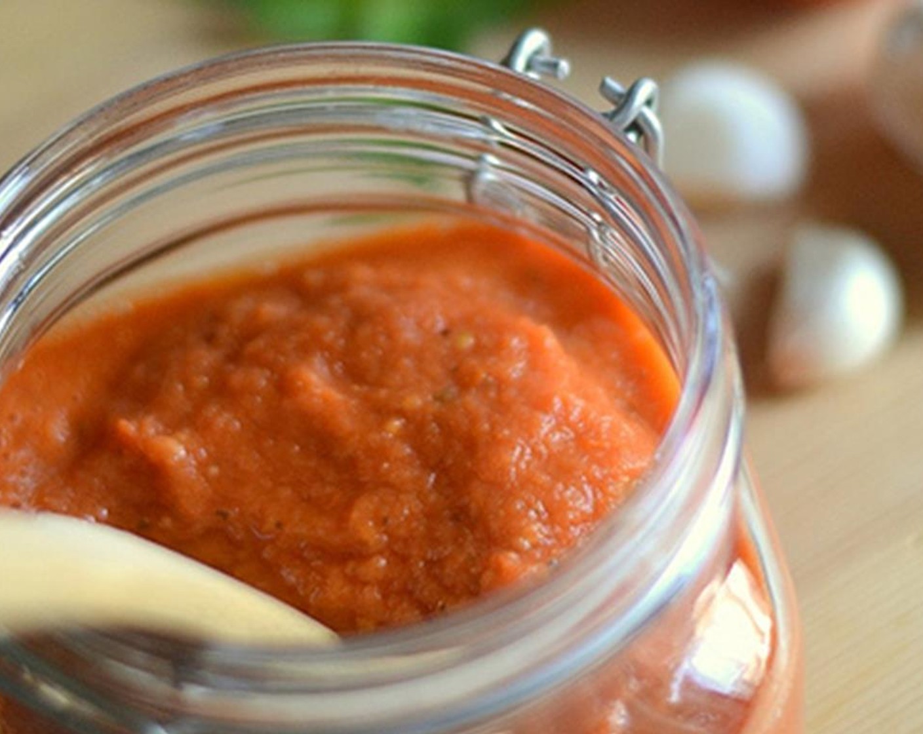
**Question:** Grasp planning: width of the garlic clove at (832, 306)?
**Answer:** 0.7 inches

